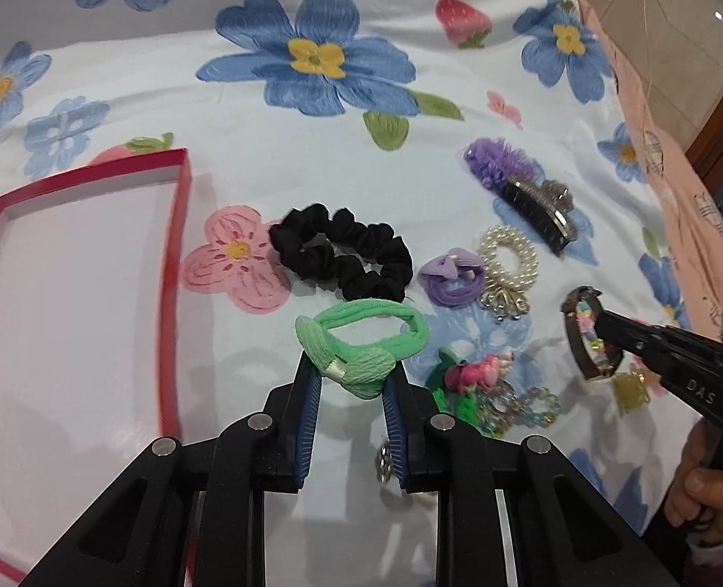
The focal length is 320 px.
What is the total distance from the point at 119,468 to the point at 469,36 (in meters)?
0.67

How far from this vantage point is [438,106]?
0.36 m

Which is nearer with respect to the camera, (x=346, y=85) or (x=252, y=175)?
(x=252, y=175)

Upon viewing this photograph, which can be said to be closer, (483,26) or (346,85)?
(346,85)

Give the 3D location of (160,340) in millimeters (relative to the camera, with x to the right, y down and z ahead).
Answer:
(-92, 22, 127)

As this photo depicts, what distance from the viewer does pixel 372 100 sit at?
0.32 metres

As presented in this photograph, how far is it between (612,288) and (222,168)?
0.40 m

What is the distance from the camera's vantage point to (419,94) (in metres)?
0.36

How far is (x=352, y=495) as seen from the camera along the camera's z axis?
0.445 feet

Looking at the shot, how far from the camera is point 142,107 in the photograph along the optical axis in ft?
0.72

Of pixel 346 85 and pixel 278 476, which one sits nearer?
pixel 278 476

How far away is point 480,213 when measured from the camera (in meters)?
0.27

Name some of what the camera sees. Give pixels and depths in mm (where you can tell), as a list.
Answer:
- floral cloth (312, 93): 288 mm
- bow (359, 341)
- purple hair tie (450, 276)
- black scrunchie (343, 255): 204 mm
- pearl hair tie (508, 252)
- red-rimmed tray (171, 270): 155 mm

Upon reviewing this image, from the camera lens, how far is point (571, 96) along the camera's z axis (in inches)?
17.14

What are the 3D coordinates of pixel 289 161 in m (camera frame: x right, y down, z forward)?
(-0.057, -0.104, 0.234)

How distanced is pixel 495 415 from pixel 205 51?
45.2cm

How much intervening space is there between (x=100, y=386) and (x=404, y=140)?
315 millimetres

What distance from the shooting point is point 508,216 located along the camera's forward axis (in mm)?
277
